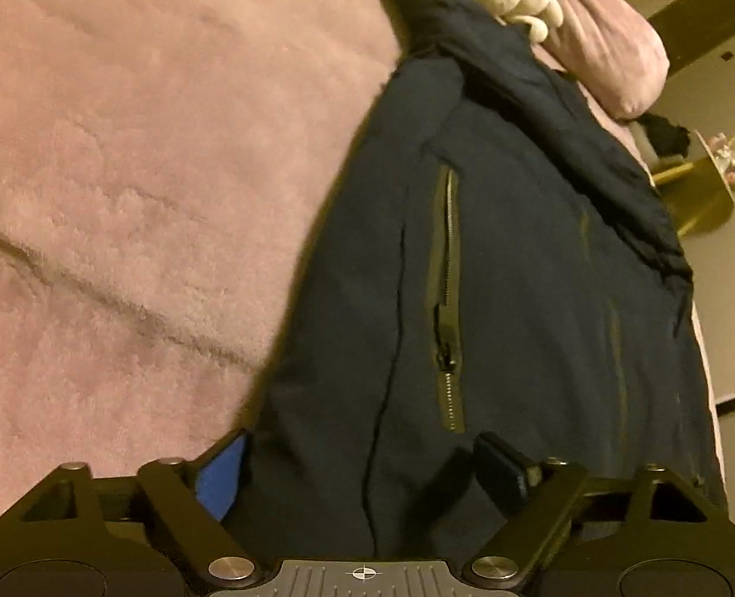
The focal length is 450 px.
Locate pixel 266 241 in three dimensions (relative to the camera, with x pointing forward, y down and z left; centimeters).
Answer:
(21.1, -2.8, 4.9)

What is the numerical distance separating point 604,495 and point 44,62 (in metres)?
0.296

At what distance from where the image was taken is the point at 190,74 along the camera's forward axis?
22.5cm

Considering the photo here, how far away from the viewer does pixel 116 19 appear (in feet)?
0.676

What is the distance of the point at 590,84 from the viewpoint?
78.7cm

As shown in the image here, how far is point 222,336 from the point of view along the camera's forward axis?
0.179m

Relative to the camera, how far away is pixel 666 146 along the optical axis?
2107 mm

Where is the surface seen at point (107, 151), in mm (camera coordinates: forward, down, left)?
(176, -71, 121)

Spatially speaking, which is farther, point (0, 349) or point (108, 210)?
point (108, 210)

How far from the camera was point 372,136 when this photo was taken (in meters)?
0.237

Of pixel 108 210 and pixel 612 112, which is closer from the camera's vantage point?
pixel 108 210

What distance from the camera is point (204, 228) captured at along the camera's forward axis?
7.61 inches

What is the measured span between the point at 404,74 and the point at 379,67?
0.288ft

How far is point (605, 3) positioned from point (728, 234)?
173.6cm

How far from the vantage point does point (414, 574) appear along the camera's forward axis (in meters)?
0.058

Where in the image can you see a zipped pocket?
(448,295)

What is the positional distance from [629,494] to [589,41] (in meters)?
0.964
